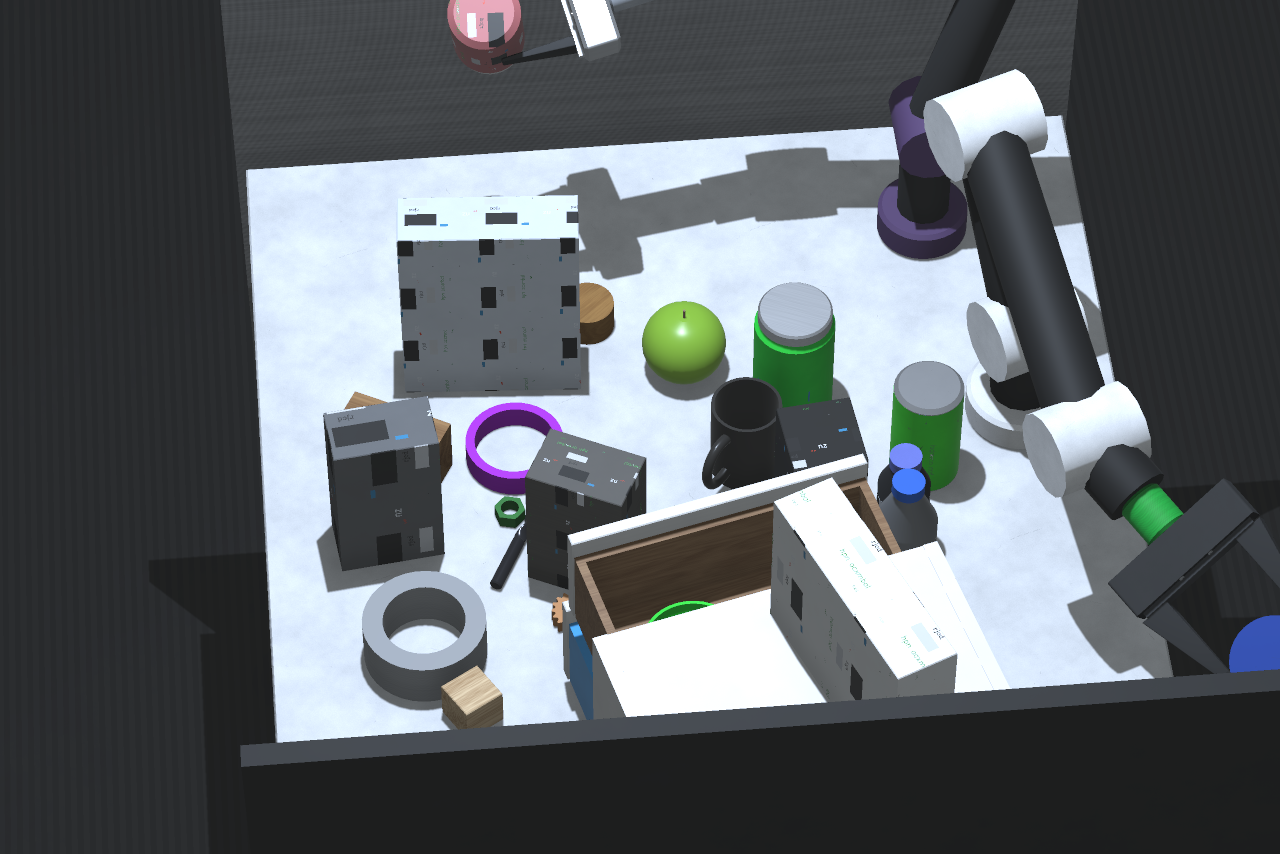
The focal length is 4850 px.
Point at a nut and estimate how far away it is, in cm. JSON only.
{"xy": [509, 505], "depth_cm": 456.7}
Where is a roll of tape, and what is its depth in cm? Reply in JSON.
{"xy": [495, 422], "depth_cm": 462.5}
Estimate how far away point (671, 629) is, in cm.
416.4
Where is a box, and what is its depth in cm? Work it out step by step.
Pixel: (489, 293)
Endpoints: (400, 295), (579, 292)
Apparent size = √((579 - 400)² + (295 - 292)²) = 179 px
Actual size ≈ 16.8 cm
Depth = focal length · actual size / apparent size = 4850 · 16.8 / 179 = 455.2 cm
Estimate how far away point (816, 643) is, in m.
4.09
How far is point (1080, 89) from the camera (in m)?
6.16
